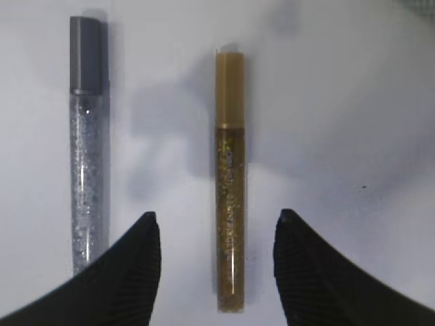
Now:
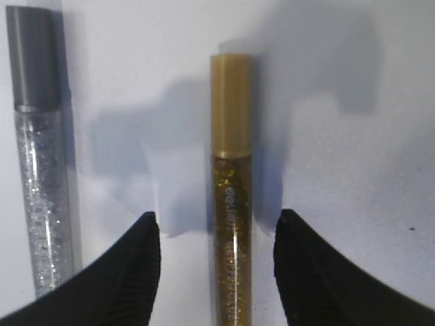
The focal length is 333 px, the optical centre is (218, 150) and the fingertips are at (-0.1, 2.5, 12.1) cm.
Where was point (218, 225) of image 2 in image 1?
[219, 182]
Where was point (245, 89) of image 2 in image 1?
[241, 77]
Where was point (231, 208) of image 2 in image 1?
[229, 167]
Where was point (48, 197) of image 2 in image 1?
[90, 162]
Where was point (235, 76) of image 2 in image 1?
[233, 70]
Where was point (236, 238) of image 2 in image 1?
[233, 191]
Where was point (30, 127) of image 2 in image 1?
[81, 106]
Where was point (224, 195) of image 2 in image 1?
[224, 157]
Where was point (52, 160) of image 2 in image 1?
[95, 133]
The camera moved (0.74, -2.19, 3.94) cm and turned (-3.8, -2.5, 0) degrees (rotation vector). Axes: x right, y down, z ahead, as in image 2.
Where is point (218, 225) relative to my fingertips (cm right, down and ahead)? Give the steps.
Same point in image 1: (219, 182)
Lens distortion: small
Corrected for the turn = (219, 182) rotated by (3.8, 2.5, 0) degrees = (234, 160)
Shift in y = 160 - 225 = -65 px
Pixels from centre = 160 - 150 = 10 px
Depth = (focal length · move down - pixels from centre · move ahead) / shift = (333 · (-2.19) - 10 · 3.94) / (-65) = (-729.27 - 39.4) / (-65) = -768.67 / (-65) = 11.8 cm
Right of the camera = (x - centre x) · depth / focal length = (218 - 218) · 11.8 / 333 = 0.0 cm
Down from the camera = (y - centre y) · depth / focal length = (225 - 150) · 11.8 / 333 = 2.7 cm
Offset = (right, down, depth) - fingertips = (0.0, 2.7, 11.8) - (-0.1, 2.5, 12.1) = (0.1, 0.2, -0.3) cm
Between the fingers? yes
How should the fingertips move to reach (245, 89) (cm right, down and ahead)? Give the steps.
Same point in image 1: (241, 77)
Lens distortion: small
Corrected for the turn = (241, 77) rotated by (3.8, 2.5, 0) degrees = (256, 53)
Shift in y = 53 - 89 = -36 px
Pixels from centre = 53 - 150 = -97 px
Depth = (focal length · move down - pixels from centre · move ahead) / shift = (333 · (-2.19) - (-97) · 3.94) / (-36) = (-729.27 - (-382.18)) / (-36) = -347.09 / (-36) = 9.6 cm
Right of the camera = (x - centre x) · depth / focal length = (245 - 218) · 9.6 / 333 = 0.8 cm
Down from the camera = (y - centre y) · depth / focal length = (89 - 150) · 9.6 / 333 = -1.8 cm
Offset = (right, down, depth) - fingertips = (0.8, -1.8, 9.6) - (-0.1, 2.5, 12.1) = (0.9, -4.3, -2.5) cm
Between the fingers? no
